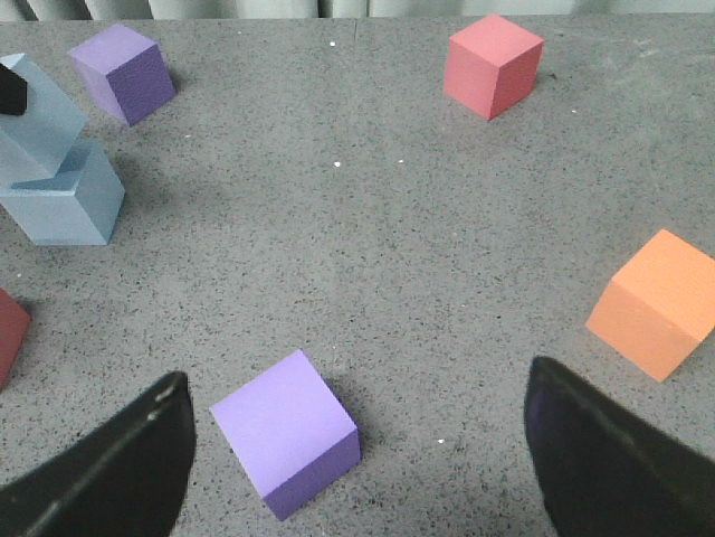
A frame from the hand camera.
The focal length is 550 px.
Prompt: With pixel x increasing to the right, is the orange cube at (654, 313)'s x-coordinate minus the image centre's x negative or positive?
Response: positive

Prompt: Would a small pan to the right move the orange cube at (654, 313) closer to the edge of the picture?
Response: no

